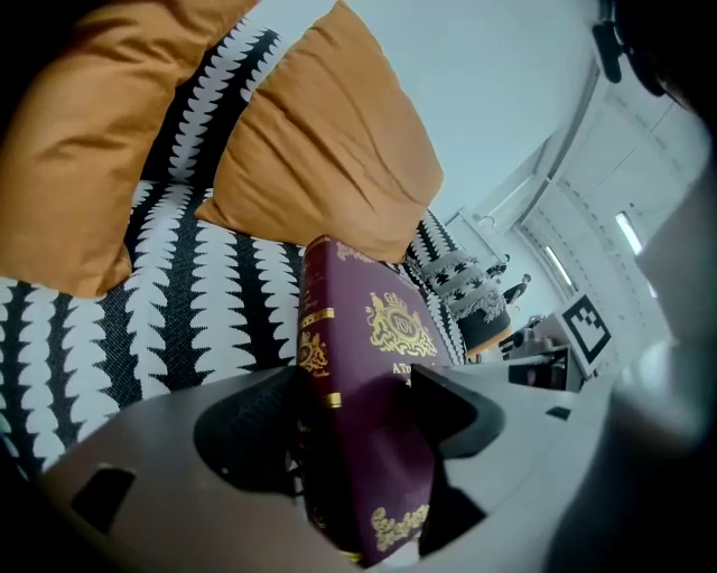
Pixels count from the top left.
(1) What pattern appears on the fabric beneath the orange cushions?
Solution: The fabric has black and white stripes with scalloped, jagged edges.
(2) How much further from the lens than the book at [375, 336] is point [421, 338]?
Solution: 2.3 cm
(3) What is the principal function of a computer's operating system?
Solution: An operating system manages the computer's hardware and provides services to the programs that run on it.
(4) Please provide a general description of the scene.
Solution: A gripper is positioned around a hardback volume in front of a seat furnished with cushions. Behind it is a bright, white interior with ceiling lights, and a black-and-white square marker is visible on the right.
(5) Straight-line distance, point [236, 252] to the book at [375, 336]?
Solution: 17.1 cm
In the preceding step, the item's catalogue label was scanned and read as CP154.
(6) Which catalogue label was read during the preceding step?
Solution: CP154
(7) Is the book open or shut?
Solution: The book is shut.
